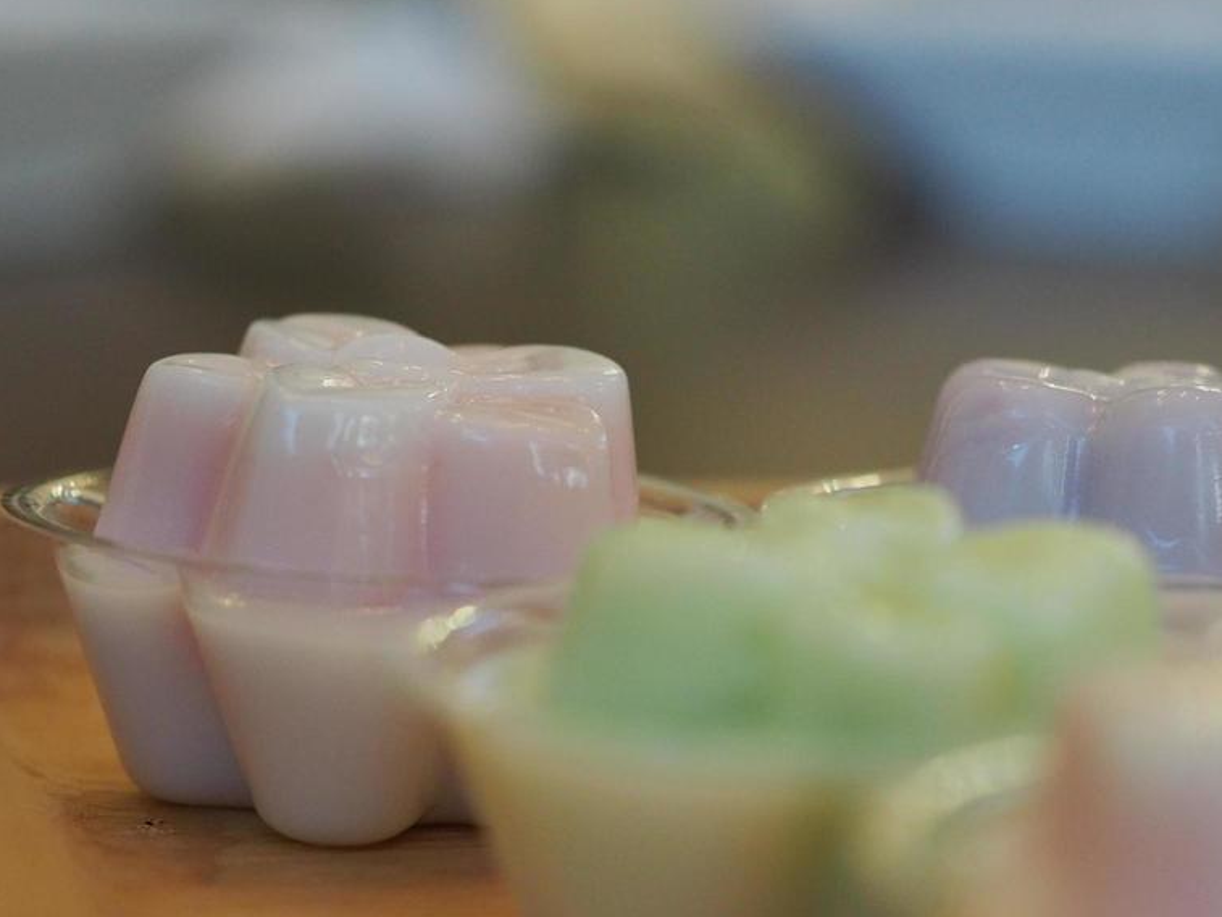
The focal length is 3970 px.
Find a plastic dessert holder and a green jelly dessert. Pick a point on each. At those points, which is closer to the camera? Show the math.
Plastic dessert holder: pixel (268, 672), depth ≈ 38.2 cm
Green jelly dessert: pixel (770, 746), depth ≈ 31.3 cm
Comparison: 31.3 < 38.2
Answer: green jelly dessert
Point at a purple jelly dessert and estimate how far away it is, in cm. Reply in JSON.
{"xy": [1158, 462], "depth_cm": 40.2}
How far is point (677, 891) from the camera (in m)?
0.316
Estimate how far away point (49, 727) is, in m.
0.428
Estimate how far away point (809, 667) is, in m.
0.314
